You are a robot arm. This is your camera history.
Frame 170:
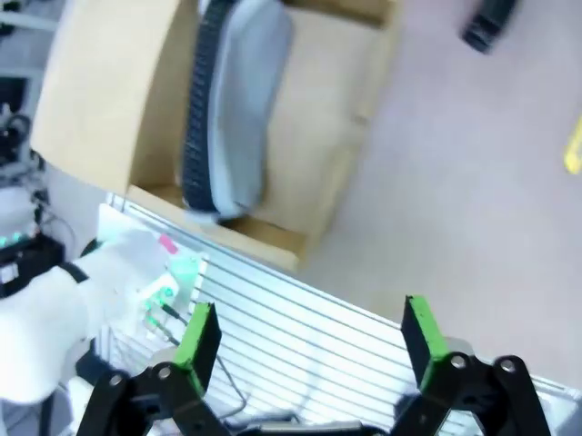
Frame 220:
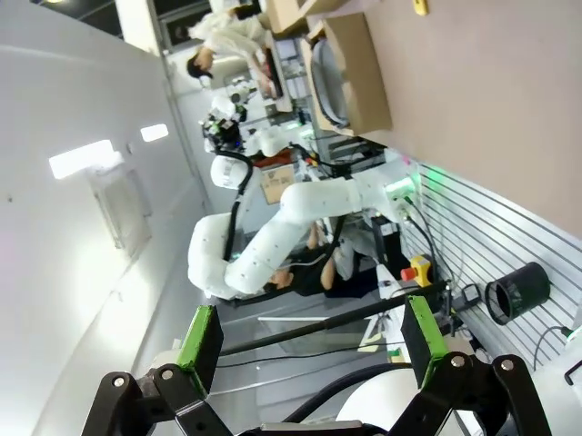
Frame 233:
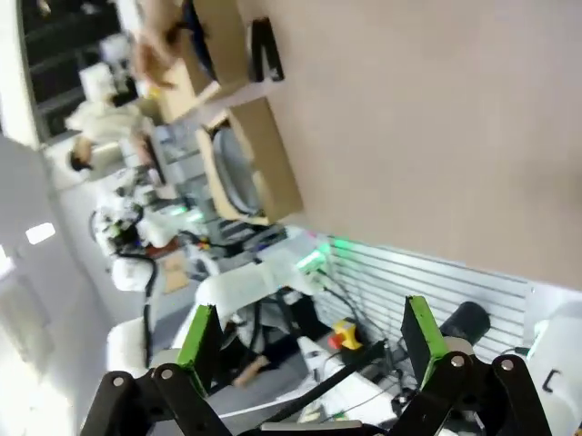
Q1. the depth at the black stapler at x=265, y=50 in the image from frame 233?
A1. Close to 508 mm.

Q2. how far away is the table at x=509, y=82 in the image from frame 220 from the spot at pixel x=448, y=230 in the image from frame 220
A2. 584 mm

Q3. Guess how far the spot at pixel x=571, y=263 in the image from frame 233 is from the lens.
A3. I'd estimate 240 mm.

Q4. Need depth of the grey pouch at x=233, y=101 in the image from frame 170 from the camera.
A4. Its depth is about 248 mm.

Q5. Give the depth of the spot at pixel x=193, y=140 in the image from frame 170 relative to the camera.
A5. That's 228 mm.

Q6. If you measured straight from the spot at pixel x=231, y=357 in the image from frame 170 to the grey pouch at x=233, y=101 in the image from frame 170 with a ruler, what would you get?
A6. Somewhere around 487 mm.

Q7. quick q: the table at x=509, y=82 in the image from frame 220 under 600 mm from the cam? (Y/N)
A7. Y

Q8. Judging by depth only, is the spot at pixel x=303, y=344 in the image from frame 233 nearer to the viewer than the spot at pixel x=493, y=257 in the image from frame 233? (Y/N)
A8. N

